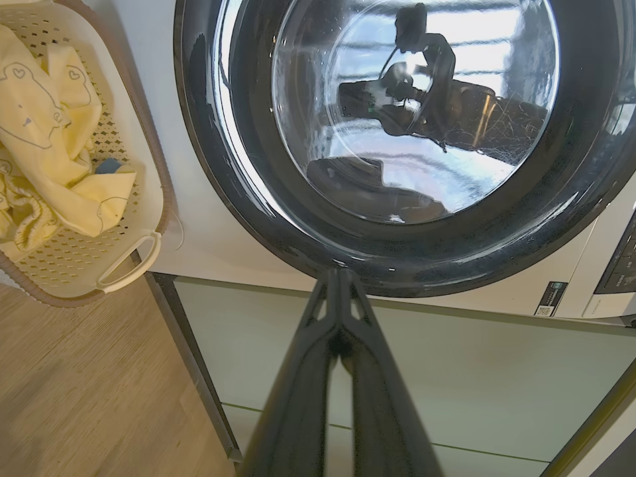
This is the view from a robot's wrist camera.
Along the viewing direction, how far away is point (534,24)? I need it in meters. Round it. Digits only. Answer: 0.31
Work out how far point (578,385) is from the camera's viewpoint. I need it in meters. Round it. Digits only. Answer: 0.52
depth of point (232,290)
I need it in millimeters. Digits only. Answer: 605
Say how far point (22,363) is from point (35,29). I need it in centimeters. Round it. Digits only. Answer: 43
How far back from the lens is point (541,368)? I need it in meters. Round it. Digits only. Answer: 0.52
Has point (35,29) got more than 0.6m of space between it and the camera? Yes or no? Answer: No.
